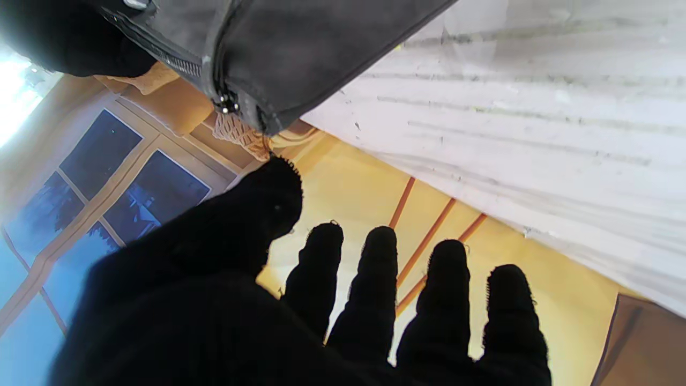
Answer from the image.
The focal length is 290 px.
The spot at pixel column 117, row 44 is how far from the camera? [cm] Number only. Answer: 20.3
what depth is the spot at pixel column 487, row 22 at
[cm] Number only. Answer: 21.8
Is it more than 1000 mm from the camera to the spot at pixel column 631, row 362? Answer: no
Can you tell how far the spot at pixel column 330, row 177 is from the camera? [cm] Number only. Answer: 64.1
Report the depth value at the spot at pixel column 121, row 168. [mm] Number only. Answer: 771
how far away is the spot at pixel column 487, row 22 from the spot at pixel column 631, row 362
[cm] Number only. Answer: 53.7
